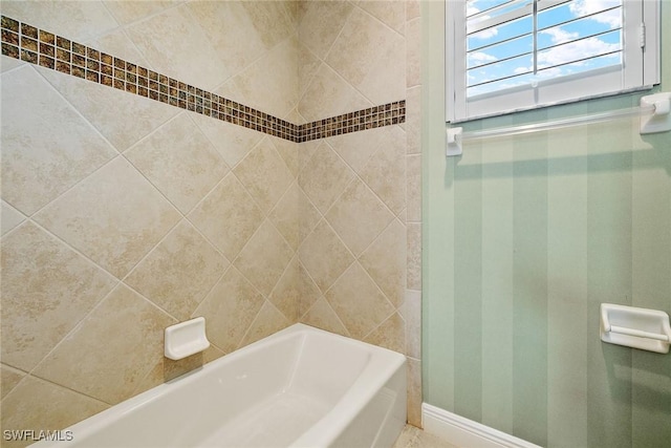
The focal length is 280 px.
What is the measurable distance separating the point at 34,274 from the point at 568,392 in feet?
5.92

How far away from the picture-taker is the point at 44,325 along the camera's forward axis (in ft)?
2.72

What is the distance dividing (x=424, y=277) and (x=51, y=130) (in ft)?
4.78

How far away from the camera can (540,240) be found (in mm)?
1044

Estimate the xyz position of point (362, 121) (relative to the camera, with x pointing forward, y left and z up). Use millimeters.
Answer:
(1449, -141, 540)

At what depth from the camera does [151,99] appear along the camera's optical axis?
1.05 m

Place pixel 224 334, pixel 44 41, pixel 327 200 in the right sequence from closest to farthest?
pixel 44 41 < pixel 224 334 < pixel 327 200

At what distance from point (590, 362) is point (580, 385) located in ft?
0.31

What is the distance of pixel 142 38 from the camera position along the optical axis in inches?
40.4

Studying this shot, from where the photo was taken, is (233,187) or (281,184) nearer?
(233,187)

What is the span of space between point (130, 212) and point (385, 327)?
1.22 m

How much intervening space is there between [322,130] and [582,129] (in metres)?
1.16

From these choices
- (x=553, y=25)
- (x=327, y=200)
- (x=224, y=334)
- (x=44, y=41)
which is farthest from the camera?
(x=327, y=200)

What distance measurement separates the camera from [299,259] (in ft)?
5.69

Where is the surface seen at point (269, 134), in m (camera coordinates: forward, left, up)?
(1.52, 0.36, 0.49)

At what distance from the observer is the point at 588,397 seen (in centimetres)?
97

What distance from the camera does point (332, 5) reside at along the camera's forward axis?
1.54 metres

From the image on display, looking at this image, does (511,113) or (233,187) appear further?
(233,187)

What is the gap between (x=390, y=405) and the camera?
118 centimetres

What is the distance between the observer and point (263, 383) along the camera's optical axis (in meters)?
1.38

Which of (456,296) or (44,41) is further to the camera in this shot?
(456,296)

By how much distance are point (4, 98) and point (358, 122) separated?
1.26 m

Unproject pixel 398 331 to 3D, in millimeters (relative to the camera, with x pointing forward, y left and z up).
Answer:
(1358, -313, -527)
